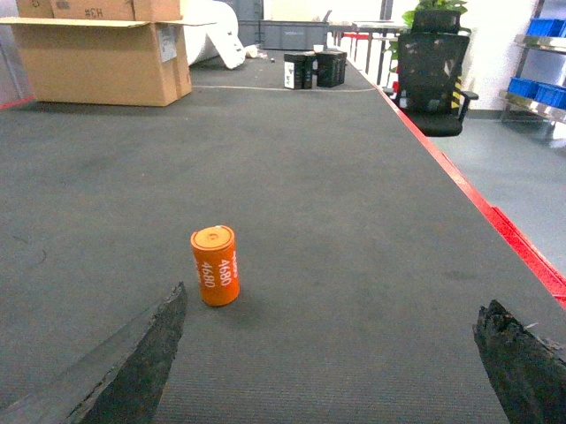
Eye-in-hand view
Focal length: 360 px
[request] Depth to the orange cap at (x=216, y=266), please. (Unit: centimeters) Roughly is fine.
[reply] 37 centimetres.
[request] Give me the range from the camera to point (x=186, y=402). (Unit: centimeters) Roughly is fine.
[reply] 31 centimetres.
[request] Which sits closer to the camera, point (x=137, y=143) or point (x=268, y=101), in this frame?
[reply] Point (x=137, y=143).
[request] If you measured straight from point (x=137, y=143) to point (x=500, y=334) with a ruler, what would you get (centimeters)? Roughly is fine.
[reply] 91 centimetres.
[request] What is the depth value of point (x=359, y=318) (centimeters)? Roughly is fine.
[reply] 39 centimetres.
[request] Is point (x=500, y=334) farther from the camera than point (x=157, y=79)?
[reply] No.
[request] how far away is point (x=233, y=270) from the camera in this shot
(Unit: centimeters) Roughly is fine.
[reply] 39 centimetres.
